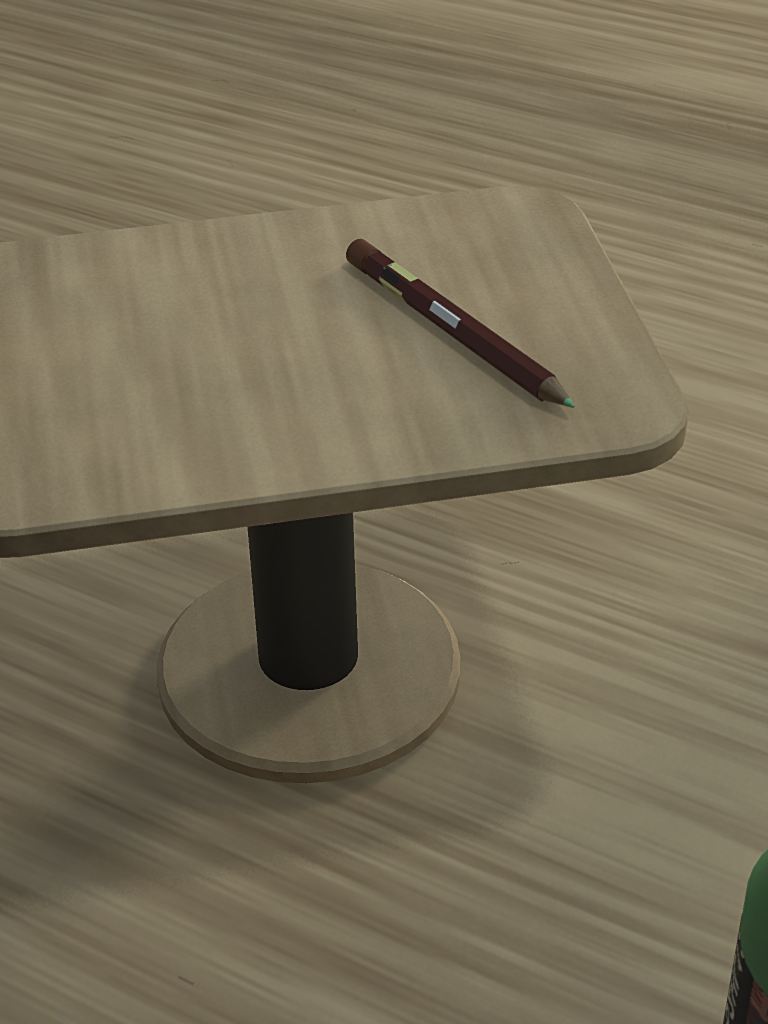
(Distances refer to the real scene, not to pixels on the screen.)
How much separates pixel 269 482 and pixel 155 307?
7.9 cm

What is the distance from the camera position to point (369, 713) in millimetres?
499

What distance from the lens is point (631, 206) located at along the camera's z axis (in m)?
0.72

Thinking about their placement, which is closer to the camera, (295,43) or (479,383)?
(479,383)

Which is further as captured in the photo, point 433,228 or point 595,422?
point 433,228

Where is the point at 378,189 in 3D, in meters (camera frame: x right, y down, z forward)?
(-0.002, -0.132, 0.739)

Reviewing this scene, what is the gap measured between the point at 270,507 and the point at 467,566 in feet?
0.55

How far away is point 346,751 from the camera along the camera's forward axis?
1.601 feet

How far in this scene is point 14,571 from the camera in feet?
1.84

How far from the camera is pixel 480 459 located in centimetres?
40.8

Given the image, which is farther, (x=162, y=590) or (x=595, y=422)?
(x=162, y=590)

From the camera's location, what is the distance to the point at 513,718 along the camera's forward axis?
0.51 m

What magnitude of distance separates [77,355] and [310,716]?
0.12 meters

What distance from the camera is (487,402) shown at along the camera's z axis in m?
0.42

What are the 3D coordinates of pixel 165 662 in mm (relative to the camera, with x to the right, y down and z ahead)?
(-62, 43, 516)

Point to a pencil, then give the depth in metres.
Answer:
(457, 323), 0.440 metres

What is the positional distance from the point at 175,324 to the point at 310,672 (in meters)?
0.11

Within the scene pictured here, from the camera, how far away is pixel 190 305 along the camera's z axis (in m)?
0.46
